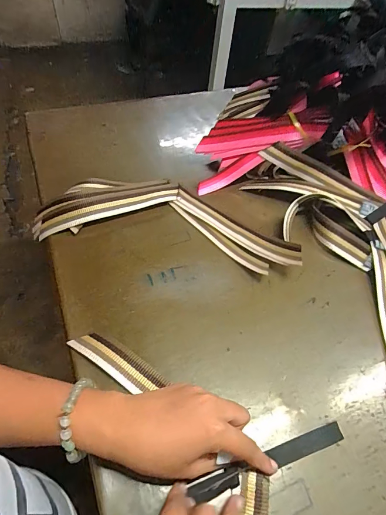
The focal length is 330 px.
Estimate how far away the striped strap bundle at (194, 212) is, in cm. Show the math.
Endpoints: (37, 213), (301, 252)
True span ≈ 36.4 cm
Apparent span = √((301 - 37)² + (252 - 213)²) = 267 px
Distance = focal length × true span / apparent span = 330 × 36.4 / 267 = 45.0 cm
